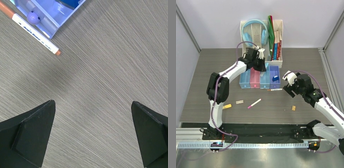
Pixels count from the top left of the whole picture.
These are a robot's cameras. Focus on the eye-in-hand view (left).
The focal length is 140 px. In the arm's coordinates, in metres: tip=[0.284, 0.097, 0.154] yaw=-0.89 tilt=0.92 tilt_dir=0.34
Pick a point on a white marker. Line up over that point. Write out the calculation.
White marker: at (33, 33)
Spot straight below the gripper: (64, 94)
Error right in the picture: about -0.056 m
Error up in the picture: about 0.106 m
Picture right, in the arm's axes = (cos(yaw), sin(yaw)) = (cos(-0.89), sin(-0.89)) = (0.629, -0.777)
Picture up, in the arm's axes = (-sin(yaw), cos(yaw)) = (0.777, 0.629)
Move = error right * picture right + error up * picture up = -0.056 * (0.629, -0.777) + 0.106 * (0.777, 0.629) = (0.047, 0.110) m
Target = tip + move = (0.284, 0.097) + (0.047, 0.110) = (0.331, 0.207) m
Length of the move = sqrt(0.047^2 + 0.110^2) = 0.120 m
Lined up to begin with (within 0.02 m)? 0.120 >= 0.02, so no
